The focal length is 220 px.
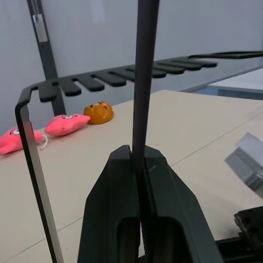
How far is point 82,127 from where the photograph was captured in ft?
1.901

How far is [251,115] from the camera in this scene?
1.685ft

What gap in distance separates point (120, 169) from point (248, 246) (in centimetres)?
17.0

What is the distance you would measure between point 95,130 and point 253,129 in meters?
0.353

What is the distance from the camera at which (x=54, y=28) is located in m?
0.695

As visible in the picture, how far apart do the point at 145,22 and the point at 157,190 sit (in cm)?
4.6

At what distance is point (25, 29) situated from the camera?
636 millimetres

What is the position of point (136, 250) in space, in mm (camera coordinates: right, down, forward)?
(1, 34, 61)

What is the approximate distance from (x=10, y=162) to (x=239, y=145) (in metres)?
0.425

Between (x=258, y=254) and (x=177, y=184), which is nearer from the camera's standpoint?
(x=177, y=184)

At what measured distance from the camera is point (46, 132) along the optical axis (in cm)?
50.5

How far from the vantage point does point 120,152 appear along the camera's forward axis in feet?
0.268

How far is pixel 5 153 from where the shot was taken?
1.541 ft

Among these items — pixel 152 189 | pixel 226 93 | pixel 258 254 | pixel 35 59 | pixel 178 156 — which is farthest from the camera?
pixel 226 93

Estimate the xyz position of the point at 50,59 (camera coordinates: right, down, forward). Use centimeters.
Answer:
(-26.8, -23.7, 69.5)

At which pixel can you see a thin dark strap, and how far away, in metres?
(143, 76), 0.058 metres

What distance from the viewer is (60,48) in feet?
2.369

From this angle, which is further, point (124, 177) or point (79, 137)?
point (79, 137)

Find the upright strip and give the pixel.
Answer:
[37,165]
